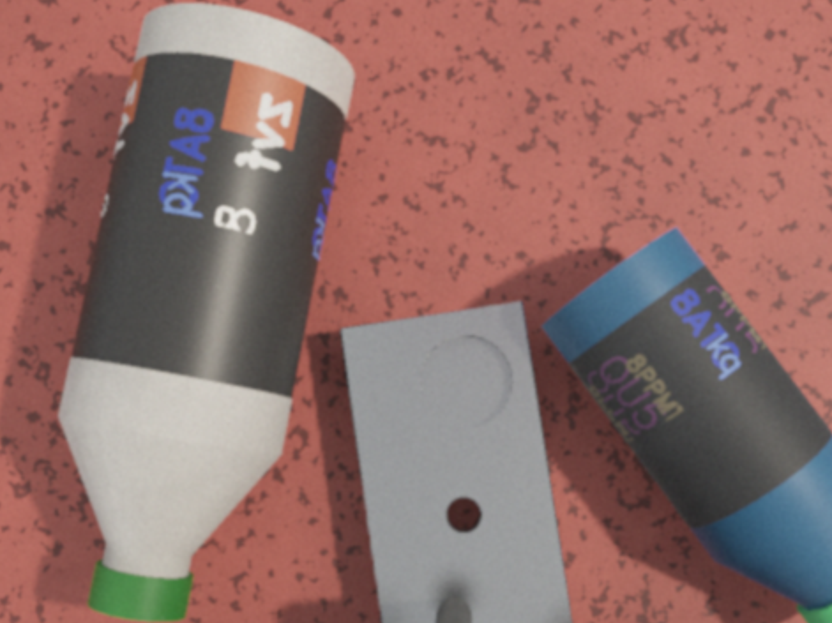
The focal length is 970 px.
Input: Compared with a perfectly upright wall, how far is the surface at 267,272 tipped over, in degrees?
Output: 43
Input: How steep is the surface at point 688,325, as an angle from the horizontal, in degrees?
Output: 10
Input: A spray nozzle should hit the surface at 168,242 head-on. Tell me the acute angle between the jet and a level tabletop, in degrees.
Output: 86
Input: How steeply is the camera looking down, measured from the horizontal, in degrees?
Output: 81
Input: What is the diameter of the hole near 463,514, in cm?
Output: 1.2
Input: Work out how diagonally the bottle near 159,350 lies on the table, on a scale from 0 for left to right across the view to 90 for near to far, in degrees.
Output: 80
